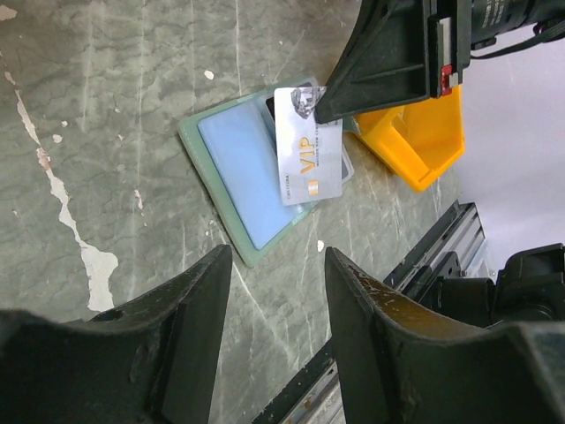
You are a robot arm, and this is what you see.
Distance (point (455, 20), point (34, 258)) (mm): 268
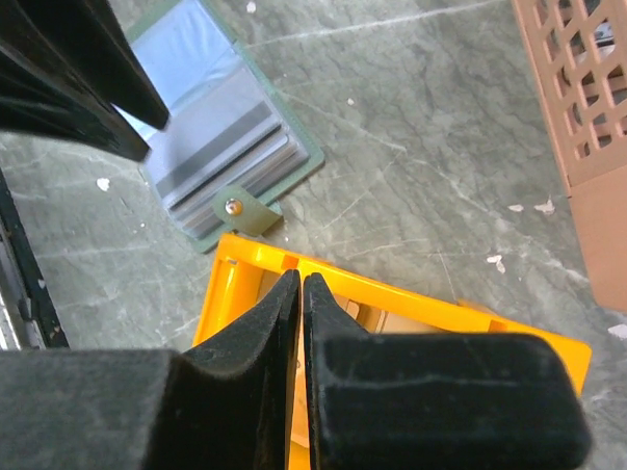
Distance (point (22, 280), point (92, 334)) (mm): 85
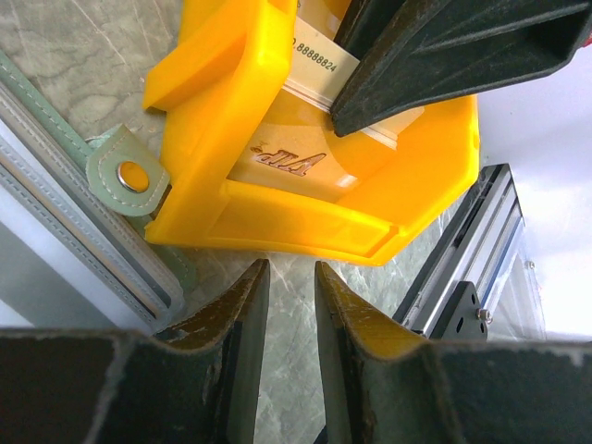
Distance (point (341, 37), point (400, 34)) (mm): 27
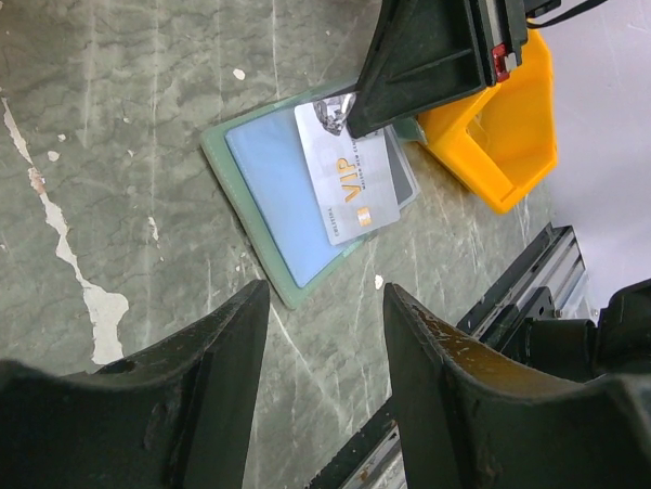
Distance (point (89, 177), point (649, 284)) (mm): 423
